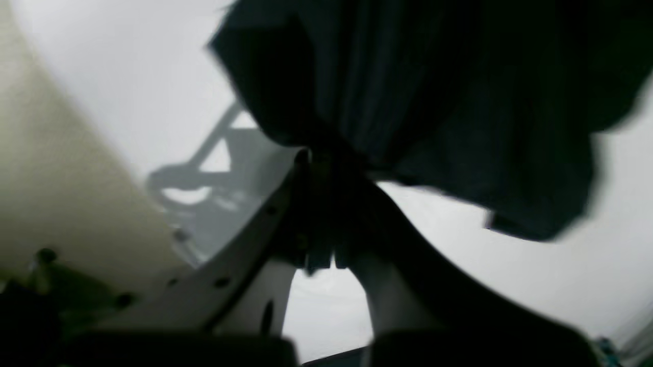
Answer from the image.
**Say the depth of the table at (127, 76).
A: 26.6 cm
B: 16.5 cm
C: 6.3 cm
D: 10.2 cm**
B: 16.5 cm

**Could you estimate how far the point at (470, 229) is from the camera?
A: 28.8 cm
B: 50.5 cm
C: 16.5 cm**
A: 28.8 cm

**What's the range from the camera to the point at (643, 262)?
A: 276.2 cm
B: 35.9 cm
C: 139.9 cm
D: 70.9 cm**
B: 35.9 cm

**I want to know how far the point at (596, 227) is from the camera.
A: 30.4 cm
B: 18.4 cm**
A: 30.4 cm

**What's the camera's distance to the point at (126, 34)?
A: 15.2 cm
B: 68.8 cm
C: 41.6 cm
D: 25.1 cm**
A: 15.2 cm

**Tell which is farther away: the point at (636, 207) or the point at (581, 295).
A: the point at (636, 207)
B: the point at (581, 295)**
B: the point at (581, 295)

